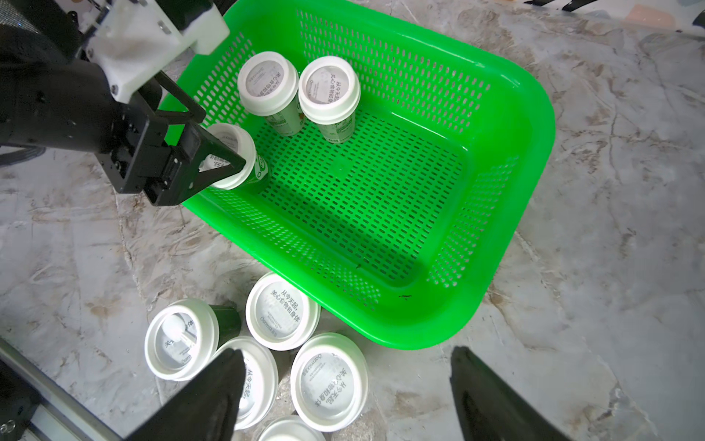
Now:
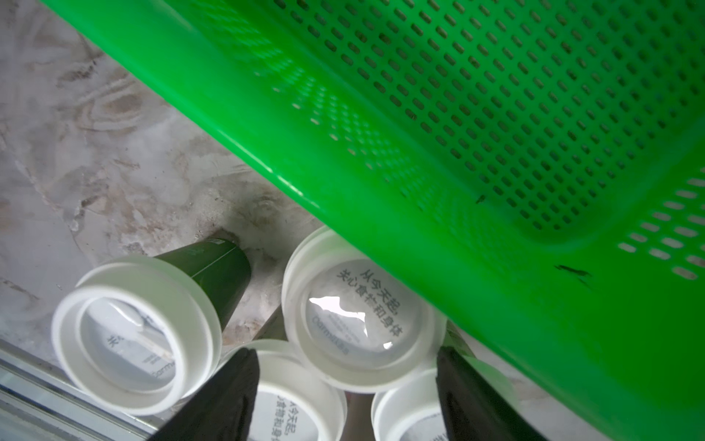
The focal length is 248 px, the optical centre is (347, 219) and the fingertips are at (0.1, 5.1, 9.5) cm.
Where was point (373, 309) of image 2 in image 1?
[286, 309]
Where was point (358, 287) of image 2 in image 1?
[280, 299]
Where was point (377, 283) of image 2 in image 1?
[288, 296]
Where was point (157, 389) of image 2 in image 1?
[183, 368]
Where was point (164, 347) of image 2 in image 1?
[192, 341]
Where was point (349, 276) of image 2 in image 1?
[276, 294]
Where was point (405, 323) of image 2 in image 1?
[301, 314]
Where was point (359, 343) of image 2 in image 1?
[280, 328]
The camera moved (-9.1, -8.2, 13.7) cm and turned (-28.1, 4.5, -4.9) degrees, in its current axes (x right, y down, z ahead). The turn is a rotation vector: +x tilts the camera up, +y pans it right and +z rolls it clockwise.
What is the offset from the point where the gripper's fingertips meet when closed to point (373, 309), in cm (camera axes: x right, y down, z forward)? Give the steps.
Same point in image 1: (286, 309)
Lens distortion: small
With the camera's turn undone = (286, 309) rotated by (28.1, -4.5, 4.9) degrees = (266, 178)
Parallax in y = 178 − 309 = -131 px
Pixels from centre = 178 − 219 = -41 px
Depth = (focal length × move down − pixels from centre × move ahead) ÷ parallax = (248 × (-8.2) − (-41) × 13.7) ÷ (-131) = (-2033.6 − (-561.7)) ÷ (-131) = -1471.9 ÷ (-131) = 11.2 cm
Right of the camera ≈ 1.2 cm
Down from the camera ≈ 3.8 cm
From the fingertips = (right, down, depth) − fingertips = (1.2, 3.8, 11.2) − (0.1, 5.1, 9.5) = (1.1, -1.3, 1.7) cm
If I closed now, would that point be between the fingertips? no
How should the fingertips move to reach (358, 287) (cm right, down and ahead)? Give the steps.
Same point in image 1: (280, 299)
Lens distortion: small
With the camera's turn undone = (280, 299) rotated by (28.1, -4.5, 4.9) degrees = (259, 168)
Parallax in y = 168 − 287 = -119 px
Pixels from centre = 168 − 219 = -51 px
Depth = (focal length × move down − pixels from centre × move ahead) ÷ parallax = (248 × (-8.2) − (-51) × 13.7) ÷ (-119) = (-2033.6 − (-698.7)) ÷ (-119) = -1334.9 ÷ (-119) = 11.2 cm
Right of the camera ≈ 0.5 cm
Down from the camera ≈ 2.9 cm
From the fingertips = (right, down, depth) − fingertips = (0.5, 2.9, 11.2) − (0.1, 5.1, 9.5) = (0.4, -2.2, 1.7) cm
If I closed now, would that point be between the fingertips? no
